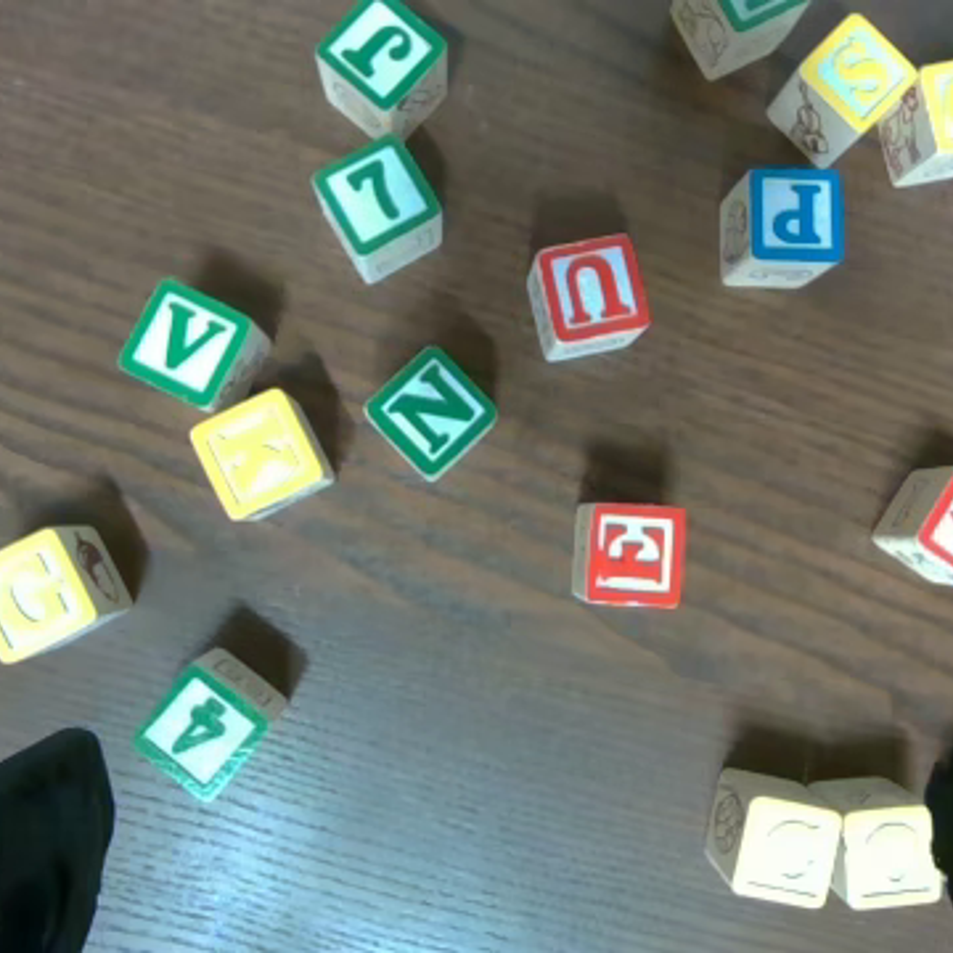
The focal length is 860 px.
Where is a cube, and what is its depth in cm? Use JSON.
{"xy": [202, 731], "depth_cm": 24.6}
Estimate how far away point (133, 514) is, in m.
0.28
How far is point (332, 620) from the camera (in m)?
0.28
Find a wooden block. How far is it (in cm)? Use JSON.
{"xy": [379, 199], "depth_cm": 25.8}
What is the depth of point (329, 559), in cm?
28.1
